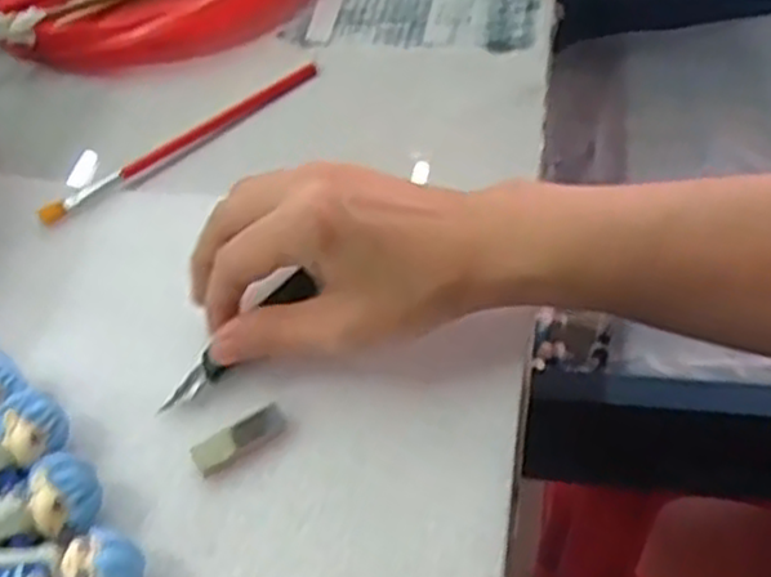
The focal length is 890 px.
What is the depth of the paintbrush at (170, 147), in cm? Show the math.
Opposite edges: (39, 221), (318, 71)
True size parallel to the image plane ≈ 16.5 cm
Size in pixels = √((318 - 39)² + (221 - 71)²) = 317 px
Distance = focal length × true size / size in pixels = 890 × 16.5 / 317 = 46.3 cm
